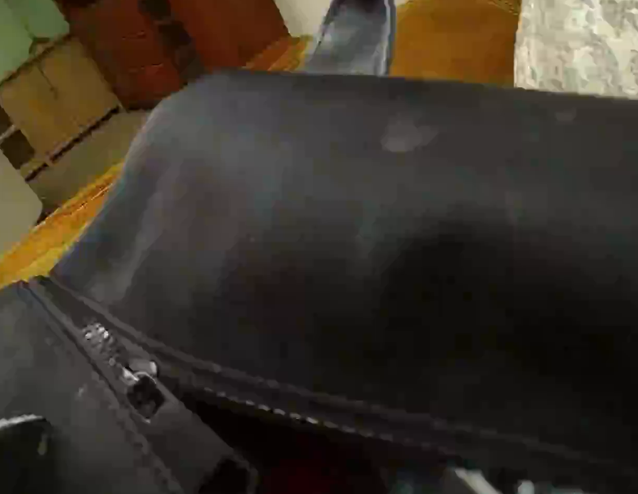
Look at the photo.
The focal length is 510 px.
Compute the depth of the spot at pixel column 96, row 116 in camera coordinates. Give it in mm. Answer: 3656
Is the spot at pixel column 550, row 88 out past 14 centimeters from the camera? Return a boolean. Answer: True
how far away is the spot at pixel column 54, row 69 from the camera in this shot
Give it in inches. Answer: 135.1
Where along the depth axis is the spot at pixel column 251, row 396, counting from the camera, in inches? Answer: 3.9
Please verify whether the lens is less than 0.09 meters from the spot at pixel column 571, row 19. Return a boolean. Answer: False
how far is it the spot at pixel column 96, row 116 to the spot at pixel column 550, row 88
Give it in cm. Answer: 394.6
